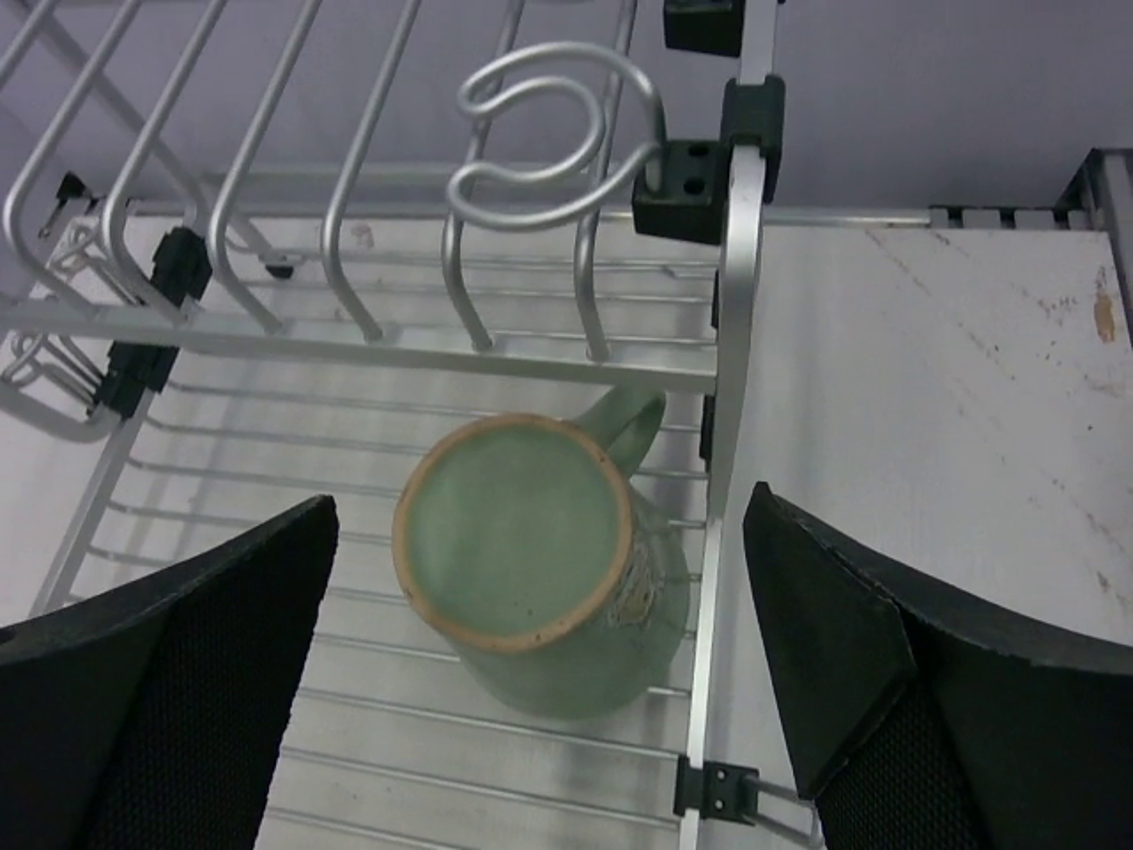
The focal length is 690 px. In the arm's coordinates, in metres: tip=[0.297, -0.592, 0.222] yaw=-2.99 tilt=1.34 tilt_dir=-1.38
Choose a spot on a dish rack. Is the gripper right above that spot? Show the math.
Dish rack: at (351, 332)
Where the gripper would land: (576, 602)
Gap right in the image ≈ -0.049 m
Gap up in the image ≈ 0.057 m
Image right, in the arm's axes = (cos(yaw), sin(yaw)) = (cos(-2.99), sin(-2.99)) = (-0.989, -0.151)
Image up, in the arm's axes = (-sin(yaw), cos(yaw)) = (0.151, -0.989)
Move = gap right × image right + gap up × image up = -0.049 × (-0.989, -0.151) + 0.057 × (0.151, -0.989) = (0.057, -0.049) m
Goal = tip + move = (0.297, -0.592) + (0.057, -0.049) = (0.354, -0.641) m
Distance to move = √(0.057² + (-0.049)²) = 0.075 m
Lined up (within 0.02 m)? 0.075 ≥ 0.02, so no
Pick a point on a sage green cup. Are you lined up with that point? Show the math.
Sage green cup: at (544, 567)
Where the gripper would land: (576, 602)
Gap right in the image ≈ -0.010 m
Gap up in the image ≈ 0.011 m
Image right, in the arm's axes = (cos(yaw), sin(yaw)) = (cos(-2.99), sin(-2.99)) = (-0.989, -0.151)
Image up, in the arm's axes = (-sin(yaw), cos(yaw)) = (0.151, -0.989)
Move = gap right × image right + gap up × image up = -0.010 × (-0.989, -0.151) + 0.011 × (0.151, -0.989) = (0.012, -0.009) m
Goal = tip + move = (0.297, -0.592) + (0.012, -0.009) = (0.309, -0.601) m
Distance to move = √(0.012² + (-0.009)²) = 0.015 m
Lined up (within 0.02 m)? 0.015 < 0.02, so yes
